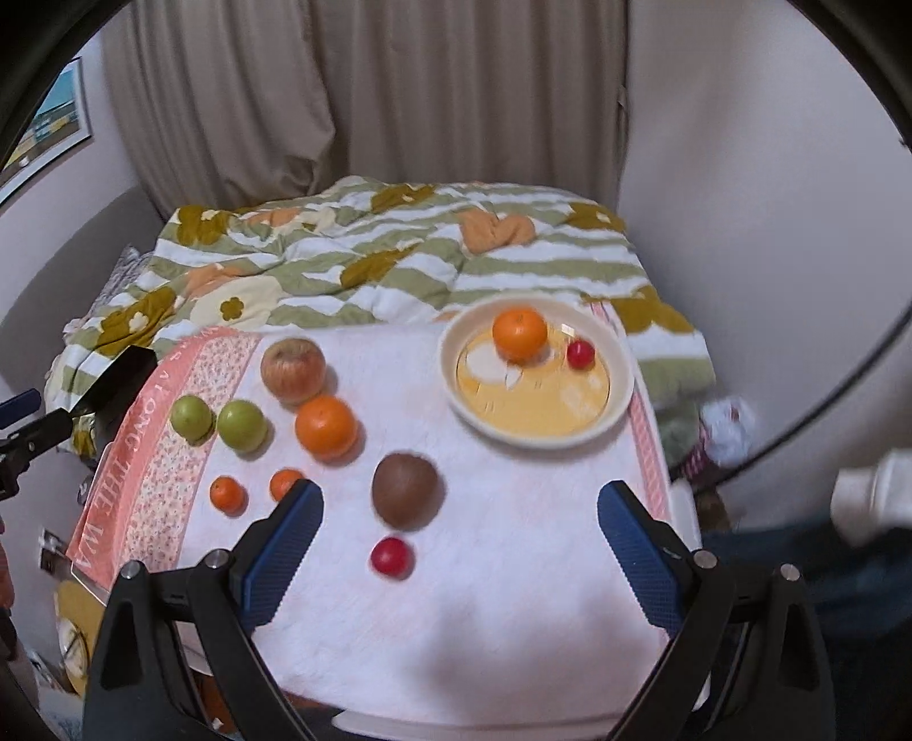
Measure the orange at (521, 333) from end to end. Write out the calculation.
Physical size ≈ 5.7 cm
Edges: (494, 343), (546, 325)
Size in pixels = √((546 − 494)² + (343 − 325)²) = 55 px
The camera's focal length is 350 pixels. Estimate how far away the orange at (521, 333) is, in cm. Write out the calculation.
Distance from the camera = focal length × physical size / size in pixels = 350 × 5.7 / 55 = 36.3 cm
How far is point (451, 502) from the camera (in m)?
0.288
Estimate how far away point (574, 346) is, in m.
0.355
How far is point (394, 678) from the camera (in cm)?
19.5
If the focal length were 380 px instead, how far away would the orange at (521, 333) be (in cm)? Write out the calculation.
Distance from the camera = focal length × physical size / size in pixels = 380 × 5.7 / 55 = 39.4 cm
